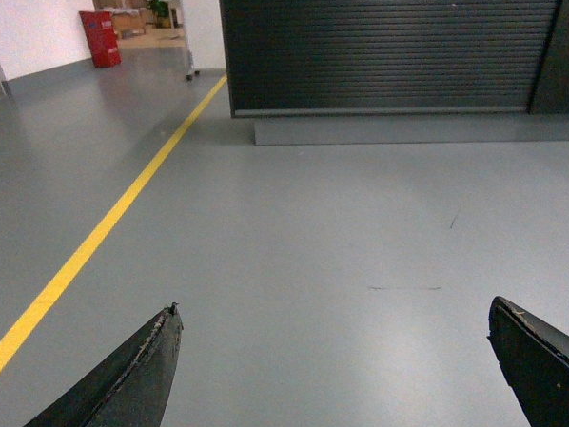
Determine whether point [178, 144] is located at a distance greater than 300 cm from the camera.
no

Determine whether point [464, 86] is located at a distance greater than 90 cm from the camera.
yes

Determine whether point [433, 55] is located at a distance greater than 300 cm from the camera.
no

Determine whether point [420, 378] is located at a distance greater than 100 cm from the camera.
no

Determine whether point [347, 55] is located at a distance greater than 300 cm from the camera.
no

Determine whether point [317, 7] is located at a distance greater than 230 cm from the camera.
no

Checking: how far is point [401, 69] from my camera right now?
157 cm

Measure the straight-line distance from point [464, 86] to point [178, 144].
132 cm

